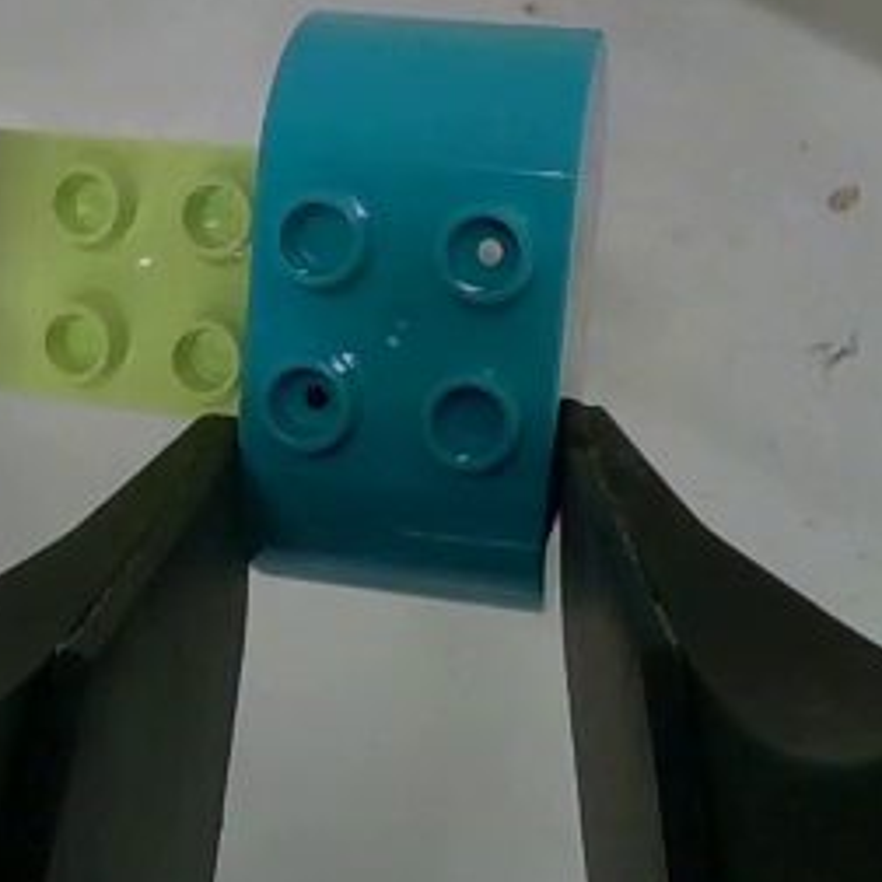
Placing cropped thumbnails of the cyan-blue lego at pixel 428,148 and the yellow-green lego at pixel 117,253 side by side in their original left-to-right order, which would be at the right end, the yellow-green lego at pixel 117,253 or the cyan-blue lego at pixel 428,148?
The cyan-blue lego
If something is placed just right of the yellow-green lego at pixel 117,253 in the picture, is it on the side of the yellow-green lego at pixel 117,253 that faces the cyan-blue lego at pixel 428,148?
Yes
